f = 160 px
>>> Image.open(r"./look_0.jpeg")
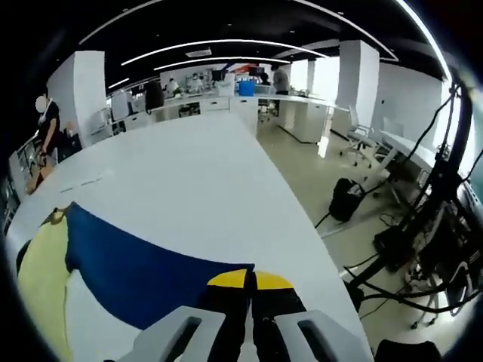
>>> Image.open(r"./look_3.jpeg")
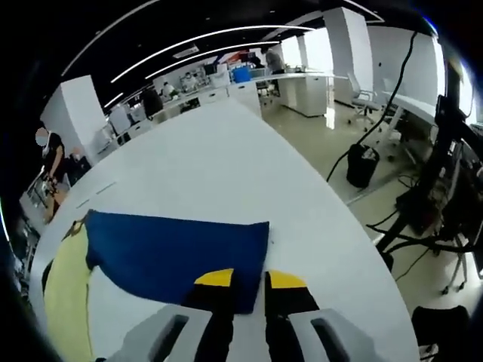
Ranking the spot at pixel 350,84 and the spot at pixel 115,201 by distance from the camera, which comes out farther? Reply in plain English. The spot at pixel 350,84 is farther.
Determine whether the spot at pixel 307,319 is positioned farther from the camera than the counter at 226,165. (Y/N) N
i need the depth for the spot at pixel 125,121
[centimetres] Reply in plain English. 166.2 centimeters from the camera.
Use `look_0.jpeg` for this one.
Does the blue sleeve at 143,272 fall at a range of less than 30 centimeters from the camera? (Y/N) Y
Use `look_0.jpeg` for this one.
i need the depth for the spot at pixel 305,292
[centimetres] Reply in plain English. Roughly 13.5 centimeters from the viewpoint.
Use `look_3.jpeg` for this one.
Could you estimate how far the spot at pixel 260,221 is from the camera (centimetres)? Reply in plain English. 15.8 centimeters.
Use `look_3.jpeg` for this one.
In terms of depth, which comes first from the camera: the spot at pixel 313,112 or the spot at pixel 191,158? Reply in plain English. The spot at pixel 191,158 is in front.
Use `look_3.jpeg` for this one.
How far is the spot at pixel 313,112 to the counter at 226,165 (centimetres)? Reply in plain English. Straight line: 265.6 centimeters.
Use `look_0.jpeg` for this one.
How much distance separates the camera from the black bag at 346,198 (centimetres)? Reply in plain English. Close to 107.9 centimeters.
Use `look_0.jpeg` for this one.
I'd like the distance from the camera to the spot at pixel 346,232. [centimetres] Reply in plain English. 108.6 centimeters.
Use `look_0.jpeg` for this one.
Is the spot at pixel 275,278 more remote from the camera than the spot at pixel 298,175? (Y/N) N
